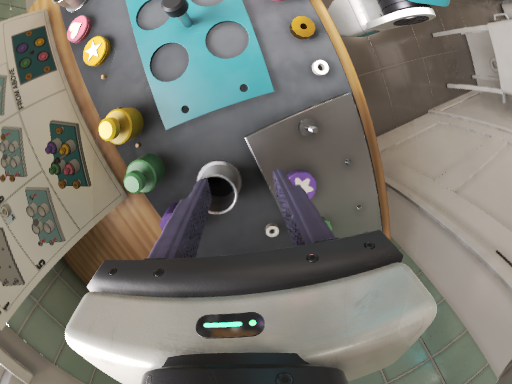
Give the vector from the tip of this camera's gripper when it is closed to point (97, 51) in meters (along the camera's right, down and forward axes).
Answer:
(-0.198, -0.181, -0.032)

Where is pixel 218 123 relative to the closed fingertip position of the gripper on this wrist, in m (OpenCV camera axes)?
(-0.032, -0.079, 0.040)

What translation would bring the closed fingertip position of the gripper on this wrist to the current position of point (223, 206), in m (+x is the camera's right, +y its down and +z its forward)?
(-0.026, 0.025, 0.050)

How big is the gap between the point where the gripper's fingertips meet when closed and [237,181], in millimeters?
58

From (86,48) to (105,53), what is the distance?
38mm

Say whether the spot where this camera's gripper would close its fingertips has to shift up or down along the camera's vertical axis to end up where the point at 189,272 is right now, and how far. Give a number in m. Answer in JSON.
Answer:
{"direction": "down", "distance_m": 0.037}

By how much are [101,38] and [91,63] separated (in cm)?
3.7

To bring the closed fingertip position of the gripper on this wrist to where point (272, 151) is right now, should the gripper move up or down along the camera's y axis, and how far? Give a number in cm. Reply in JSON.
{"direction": "up", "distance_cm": 4.3}

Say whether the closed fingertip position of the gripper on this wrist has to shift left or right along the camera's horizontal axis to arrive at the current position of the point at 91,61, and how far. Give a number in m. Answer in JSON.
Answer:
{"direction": "left", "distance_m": 0.209}

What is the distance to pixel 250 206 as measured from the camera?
29.7 cm

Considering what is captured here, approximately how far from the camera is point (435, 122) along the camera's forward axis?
36.13 inches

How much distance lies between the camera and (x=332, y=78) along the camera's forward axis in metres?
0.23

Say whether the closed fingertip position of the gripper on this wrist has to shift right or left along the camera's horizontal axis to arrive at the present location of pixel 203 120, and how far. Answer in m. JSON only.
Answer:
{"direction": "left", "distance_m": 0.051}

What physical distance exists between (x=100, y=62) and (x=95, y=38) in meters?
0.04

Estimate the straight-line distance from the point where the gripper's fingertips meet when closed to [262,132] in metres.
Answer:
0.08

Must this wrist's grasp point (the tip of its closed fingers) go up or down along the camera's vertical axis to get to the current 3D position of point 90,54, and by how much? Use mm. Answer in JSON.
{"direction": "up", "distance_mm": 180}

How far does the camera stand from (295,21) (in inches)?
7.28

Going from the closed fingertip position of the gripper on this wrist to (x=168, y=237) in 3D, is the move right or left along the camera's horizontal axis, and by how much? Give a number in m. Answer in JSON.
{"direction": "left", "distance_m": 0.036}

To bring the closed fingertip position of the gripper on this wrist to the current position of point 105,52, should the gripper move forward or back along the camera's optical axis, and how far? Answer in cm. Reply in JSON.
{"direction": "back", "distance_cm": 2.7}

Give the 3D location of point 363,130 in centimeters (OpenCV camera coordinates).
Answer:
(15.3, -8.7, 26.0)
